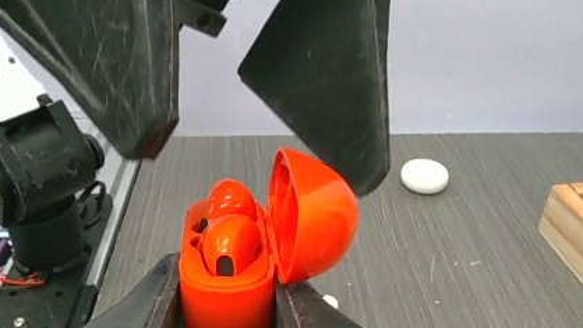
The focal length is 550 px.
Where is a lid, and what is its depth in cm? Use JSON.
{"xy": [313, 204], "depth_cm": 11.0}
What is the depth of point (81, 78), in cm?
11.6
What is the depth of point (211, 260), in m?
0.12
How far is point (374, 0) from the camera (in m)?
0.17
